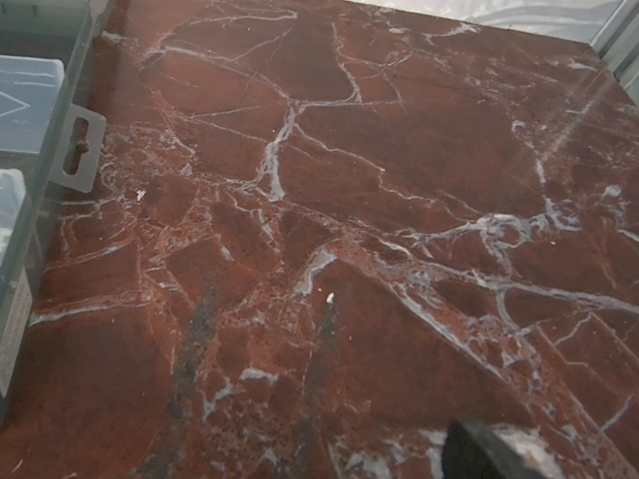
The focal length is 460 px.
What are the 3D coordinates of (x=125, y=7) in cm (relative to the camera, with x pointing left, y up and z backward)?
(14.4, 16.3, -30.6)

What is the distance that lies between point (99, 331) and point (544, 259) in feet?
0.739

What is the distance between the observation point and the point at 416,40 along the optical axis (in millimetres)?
380

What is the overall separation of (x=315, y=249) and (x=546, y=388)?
0.354ft

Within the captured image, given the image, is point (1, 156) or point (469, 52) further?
point (469, 52)

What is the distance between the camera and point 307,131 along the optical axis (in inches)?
11.10

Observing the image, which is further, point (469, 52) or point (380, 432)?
point (469, 52)

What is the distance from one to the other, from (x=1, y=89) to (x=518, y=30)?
418 mm

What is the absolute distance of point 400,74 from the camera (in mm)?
346

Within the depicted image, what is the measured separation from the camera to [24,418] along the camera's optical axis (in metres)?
0.151

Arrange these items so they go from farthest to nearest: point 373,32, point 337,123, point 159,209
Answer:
point 373,32 > point 337,123 > point 159,209

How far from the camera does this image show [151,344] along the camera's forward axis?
180 millimetres

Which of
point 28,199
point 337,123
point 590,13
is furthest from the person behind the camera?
point 590,13

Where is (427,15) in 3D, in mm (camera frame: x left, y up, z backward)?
(-89, 182, -409)

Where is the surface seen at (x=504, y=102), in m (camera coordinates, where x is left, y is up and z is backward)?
(-0.127, 0.095, -0.360)

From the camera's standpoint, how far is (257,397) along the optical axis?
0.185 meters

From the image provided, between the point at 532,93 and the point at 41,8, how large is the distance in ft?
1.127

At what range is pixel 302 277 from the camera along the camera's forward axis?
0.726 ft

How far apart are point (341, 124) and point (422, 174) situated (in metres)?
0.055

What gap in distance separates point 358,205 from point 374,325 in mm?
66

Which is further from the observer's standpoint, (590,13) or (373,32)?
(590,13)

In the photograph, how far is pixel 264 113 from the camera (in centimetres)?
28.0

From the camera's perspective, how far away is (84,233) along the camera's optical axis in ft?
0.643
